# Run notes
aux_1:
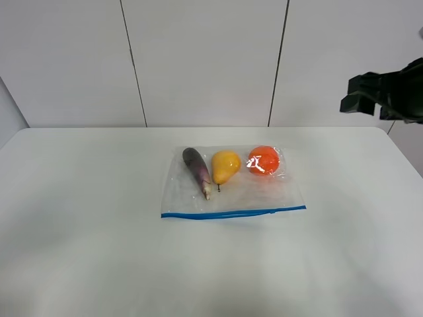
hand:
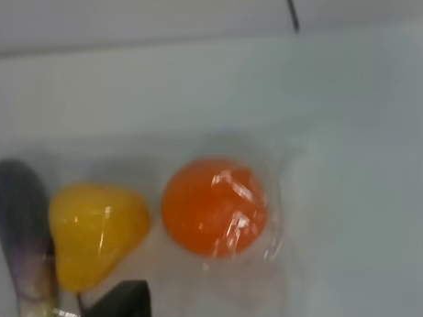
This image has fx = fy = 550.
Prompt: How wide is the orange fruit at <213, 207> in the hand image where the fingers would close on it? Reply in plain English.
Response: 7.9 centimetres, roughly.

